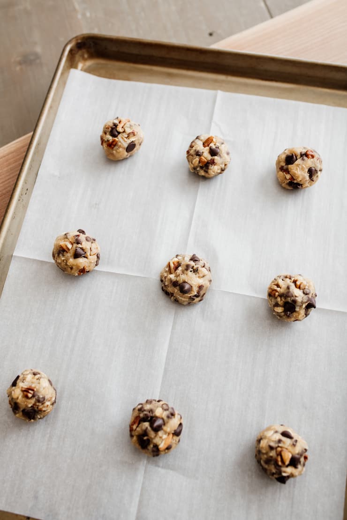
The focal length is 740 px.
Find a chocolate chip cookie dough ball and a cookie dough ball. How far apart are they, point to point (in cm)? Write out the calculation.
Chocolate chip cookie dough ball: pixel (155, 427), depth ≈ 53.5 cm
Cookie dough ball: pixel (281, 452), depth ≈ 53.0 cm
Gap across the image ≈ 9.2 cm
Depth gap = 53.5 − 53.0 = 0.5 cm
Straight-line distance = √(gap across the image² + depth gap²) = √(9.2² + 0.5²) = 9.2 cm
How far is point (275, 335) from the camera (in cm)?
57.7
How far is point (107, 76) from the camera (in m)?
0.663
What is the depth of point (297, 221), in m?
0.607
